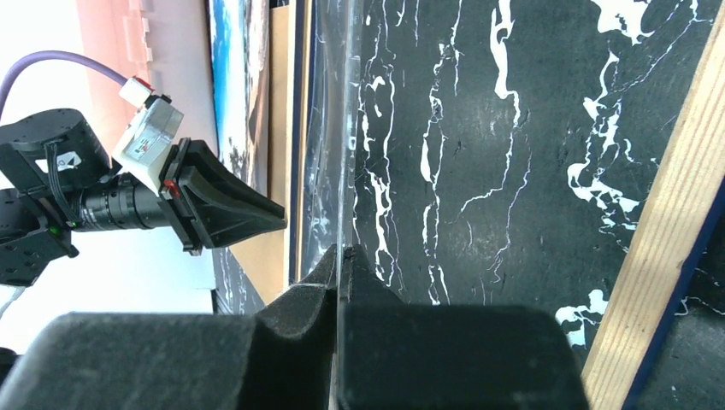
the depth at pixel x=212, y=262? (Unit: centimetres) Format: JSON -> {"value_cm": 92.2}
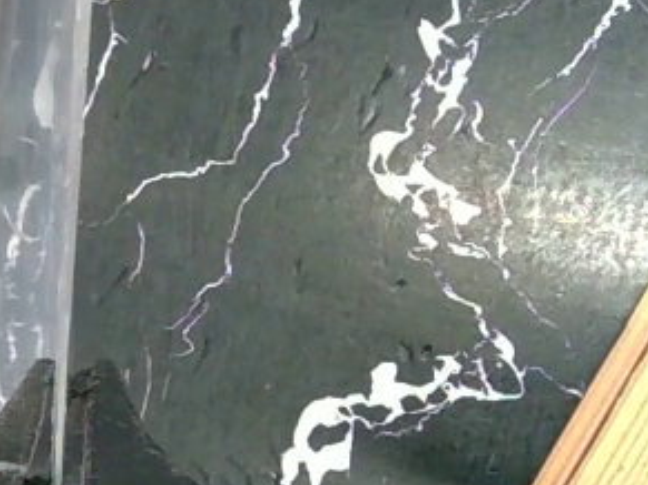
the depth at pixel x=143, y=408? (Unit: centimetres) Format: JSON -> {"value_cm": 25.9}
